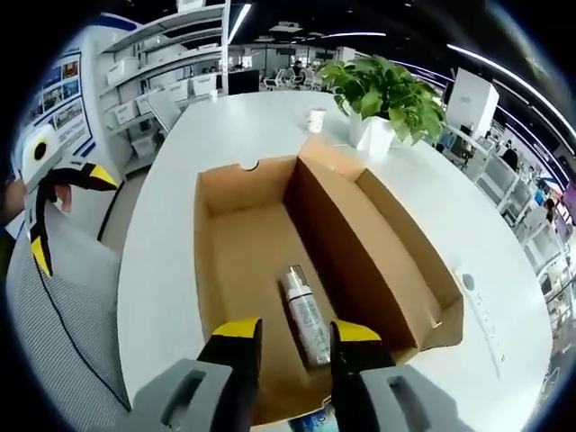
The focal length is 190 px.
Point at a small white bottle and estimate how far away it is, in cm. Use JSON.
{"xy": [315, 335], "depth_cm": 17.3}
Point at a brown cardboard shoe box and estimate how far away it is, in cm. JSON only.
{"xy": [315, 211], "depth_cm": 25.3}
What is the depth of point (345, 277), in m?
0.210
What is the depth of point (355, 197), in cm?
27.9
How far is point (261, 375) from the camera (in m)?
0.161
